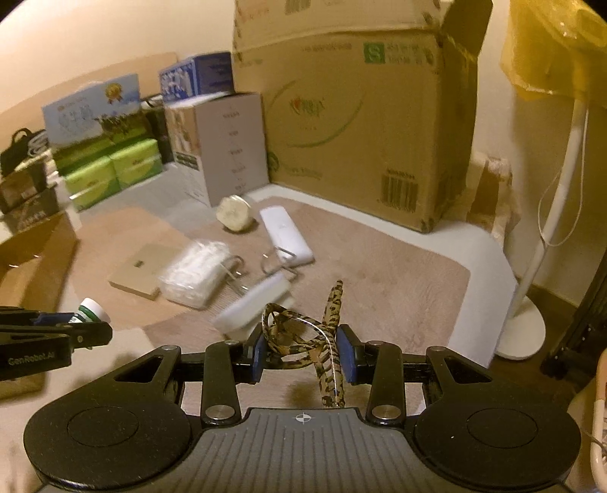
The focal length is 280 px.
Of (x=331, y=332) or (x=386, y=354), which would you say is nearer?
(x=386, y=354)

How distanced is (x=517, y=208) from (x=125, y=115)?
954 millimetres

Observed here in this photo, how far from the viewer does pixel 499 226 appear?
0.377 meters

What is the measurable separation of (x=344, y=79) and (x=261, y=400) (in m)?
0.381

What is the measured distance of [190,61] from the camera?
0.434 m

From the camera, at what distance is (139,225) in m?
0.438

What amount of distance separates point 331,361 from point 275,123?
0.440m

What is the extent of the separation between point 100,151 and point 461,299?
0.812 m

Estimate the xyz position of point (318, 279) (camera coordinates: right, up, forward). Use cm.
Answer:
(1.7, -1.9, 31.0)

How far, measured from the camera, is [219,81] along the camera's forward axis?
19.11 inches

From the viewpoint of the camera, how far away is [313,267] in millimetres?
326

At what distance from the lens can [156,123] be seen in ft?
2.152

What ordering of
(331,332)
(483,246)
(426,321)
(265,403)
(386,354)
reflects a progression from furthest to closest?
(483,246) > (426,321) > (265,403) > (331,332) > (386,354)

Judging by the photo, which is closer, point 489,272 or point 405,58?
point 405,58

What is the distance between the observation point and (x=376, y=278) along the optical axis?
12.00 inches

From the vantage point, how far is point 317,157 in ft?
1.408

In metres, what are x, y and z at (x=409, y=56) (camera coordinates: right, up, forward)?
(0.124, 0.239, 0.248)

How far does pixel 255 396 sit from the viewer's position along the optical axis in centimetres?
20.3

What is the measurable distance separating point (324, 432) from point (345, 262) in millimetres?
284

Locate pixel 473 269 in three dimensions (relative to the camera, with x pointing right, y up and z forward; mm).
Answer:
(210, -8, 304)

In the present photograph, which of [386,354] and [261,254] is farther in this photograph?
[261,254]

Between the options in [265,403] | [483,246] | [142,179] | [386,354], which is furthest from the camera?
[142,179]

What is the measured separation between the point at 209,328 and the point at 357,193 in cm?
28.4
